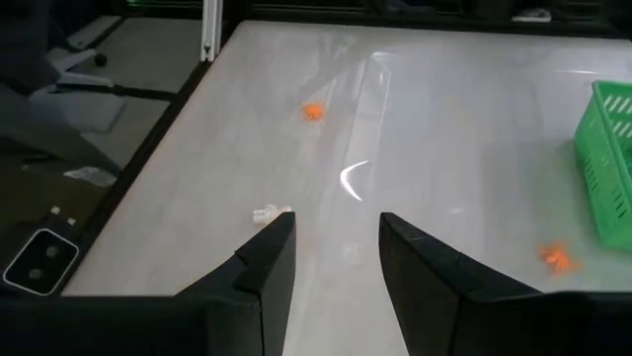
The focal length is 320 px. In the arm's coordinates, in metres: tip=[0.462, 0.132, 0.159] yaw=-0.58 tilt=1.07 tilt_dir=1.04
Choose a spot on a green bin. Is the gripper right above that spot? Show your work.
Green bin: pixel (604, 129)
Going straight down, the gripper lands at: (348, 344)
Gap right in the image: about 0.221 m
Gap up in the image: about 0.143 m
Image right, in the arm's axes = (cos(yaw), sin(yaw)) = (cos(-0.58), sin(-0.58)) = (0.836, -0.548)
Image up, in the arm's axes = (-sin(yaw), cos(yaw)) = (0.548, 0.836)
Move = gap right * image right + gap up * image up = 0.221 * (0.836, -0.548) + 0.143 * (0.548, 0.836) = (0.263, -0.002) m
New position = tip + move = (0.462, 0.132) + (0.263, -0.002) = (0.725, 0.130) m
Distance to move = sqrt(0.263^2 + (-0.002)^2) = 0.263 m
Lined up (within 0.02 m)? 0.263 >= 0.02, so no
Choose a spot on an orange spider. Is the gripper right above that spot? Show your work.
Orange spider: pixel (554, 255)
Going straight down, the gripper lands at: (348, 344)
Gap right in the image: about 0.166 m
Gap up in the image: about 0.059 m
Image right, in the arm's axes = (cos(yaw), sin(yaw)) = (cos(-0.58), sin(-0.58)) = (0.836, -0.548)
Image up, in the arm's axes = (-sin(yaw), cos(yaw)) = (0.548, 0.836)
Move = gap right * image right + gap up * image up = 0.166 * (0.836, -0.548) + 0.059 * (0.548, 0.836) = (0.171, -0.042) m
New position = tip + move = (0.462, 0.132) + (0.171, -0.042) = (0.633, 0.090) m
Distance to move = sqrt(0.171^2 + (-0.042)^2) = 0.176 m
Lined up (within 0.02 m)? 0.176 >= 0.02, so no
